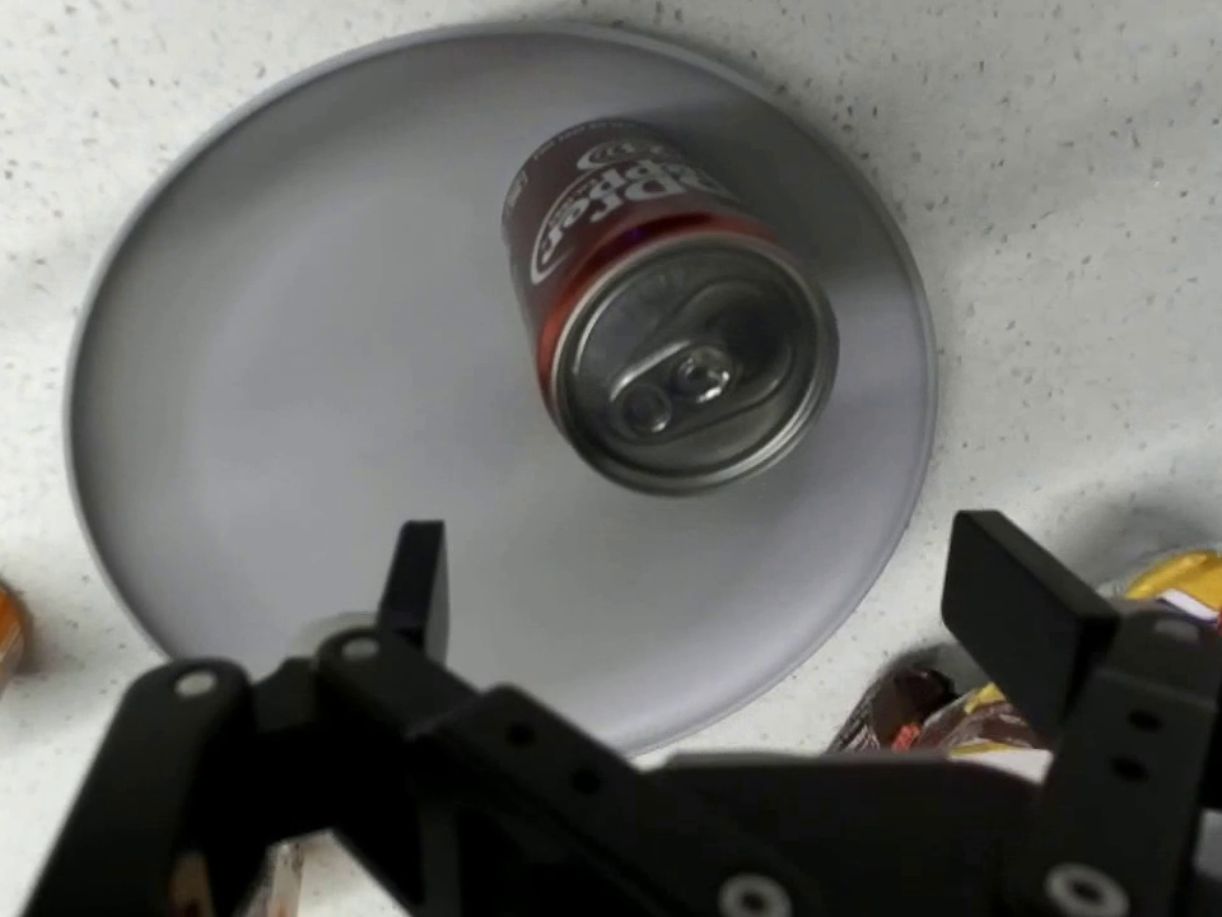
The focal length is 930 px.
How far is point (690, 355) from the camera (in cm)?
17.0
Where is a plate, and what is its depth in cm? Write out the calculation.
Position in the image: (298, 383)
Edges: (100, 279), (928, 456)
Size in pixels = √((928 - 100)² + (456 - 279)²) = 847 px
Actual size ≈ 25.4 cm
Distance from the camera = focal length · actual size / size in pixels = 930 · 25.4 / 847 = 27.9 cm
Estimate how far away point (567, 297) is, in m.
0.169
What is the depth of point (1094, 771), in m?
0.081
